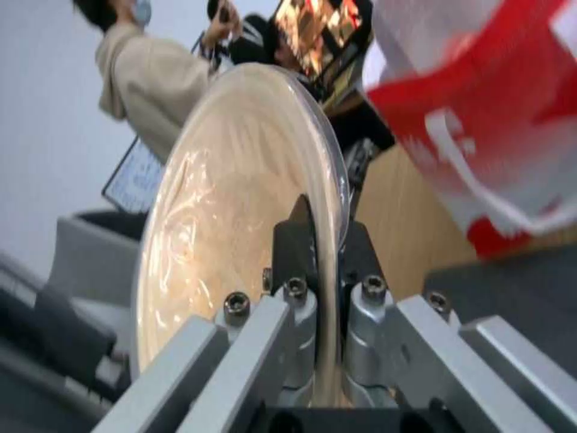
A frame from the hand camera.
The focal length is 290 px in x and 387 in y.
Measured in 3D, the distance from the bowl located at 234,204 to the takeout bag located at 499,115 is 0.242 m.
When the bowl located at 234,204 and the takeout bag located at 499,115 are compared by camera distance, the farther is the takeout bag.
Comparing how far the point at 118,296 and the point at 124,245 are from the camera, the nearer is the point at 124,245.
